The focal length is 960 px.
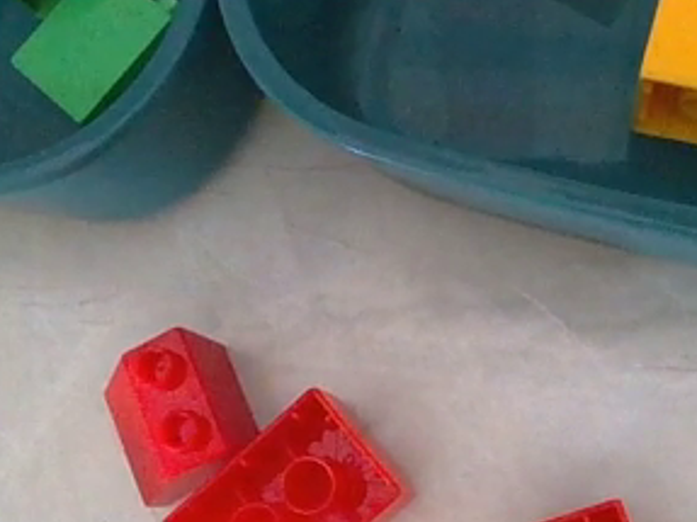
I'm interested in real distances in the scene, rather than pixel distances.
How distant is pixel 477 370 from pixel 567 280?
0.03 m

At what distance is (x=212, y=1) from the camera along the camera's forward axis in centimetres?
19.9

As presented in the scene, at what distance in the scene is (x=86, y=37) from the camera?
26.0 cm

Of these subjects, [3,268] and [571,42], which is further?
[3,268]

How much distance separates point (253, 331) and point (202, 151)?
0.156ft

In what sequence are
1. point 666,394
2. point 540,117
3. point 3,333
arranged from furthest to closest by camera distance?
point 3,333 → point 540,117 → point 666,394

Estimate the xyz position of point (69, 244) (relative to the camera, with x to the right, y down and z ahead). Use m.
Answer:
(-0.078, -0.005, 0.267)

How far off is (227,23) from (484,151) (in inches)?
3.16

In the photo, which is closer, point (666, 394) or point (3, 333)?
point (666, 394)

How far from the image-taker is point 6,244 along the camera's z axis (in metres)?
0.27

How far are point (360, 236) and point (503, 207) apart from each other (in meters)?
0.06

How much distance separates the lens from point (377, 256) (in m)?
0.24

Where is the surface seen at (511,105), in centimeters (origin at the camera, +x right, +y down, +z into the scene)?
(4.1, -3.9, 24.3)

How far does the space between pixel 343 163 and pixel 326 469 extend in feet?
0.27

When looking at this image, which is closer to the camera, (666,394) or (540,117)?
(666,394)

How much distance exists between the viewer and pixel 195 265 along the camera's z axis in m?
0.26

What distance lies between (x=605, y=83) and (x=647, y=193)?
0.03 metres

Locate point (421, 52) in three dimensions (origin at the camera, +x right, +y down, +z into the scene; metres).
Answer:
(0.019, -0.055, 0.252)

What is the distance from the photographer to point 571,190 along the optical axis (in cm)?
16.8

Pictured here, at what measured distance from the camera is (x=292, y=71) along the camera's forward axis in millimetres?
203

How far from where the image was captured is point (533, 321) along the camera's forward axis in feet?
0.76

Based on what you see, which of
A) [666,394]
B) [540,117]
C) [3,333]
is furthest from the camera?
[3,333]

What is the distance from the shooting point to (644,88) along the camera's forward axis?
207mm
